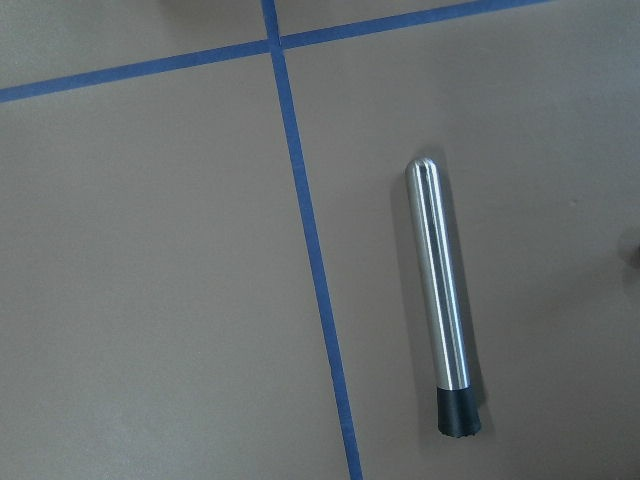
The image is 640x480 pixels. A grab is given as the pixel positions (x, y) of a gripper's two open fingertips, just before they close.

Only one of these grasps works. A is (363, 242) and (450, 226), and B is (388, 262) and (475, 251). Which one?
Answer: B

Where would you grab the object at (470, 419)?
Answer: [[408, 299], [467, 291]]

